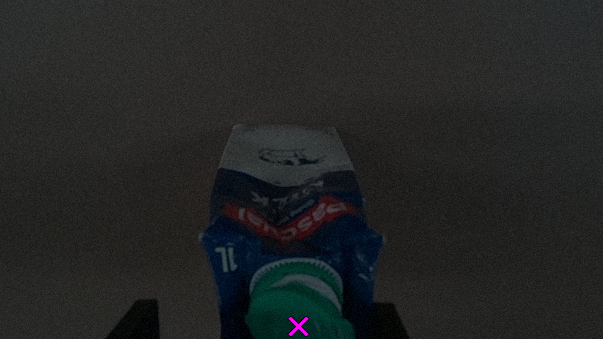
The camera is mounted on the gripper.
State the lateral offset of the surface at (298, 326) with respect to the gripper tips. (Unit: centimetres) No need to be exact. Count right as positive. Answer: 1
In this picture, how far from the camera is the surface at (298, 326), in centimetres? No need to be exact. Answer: 13
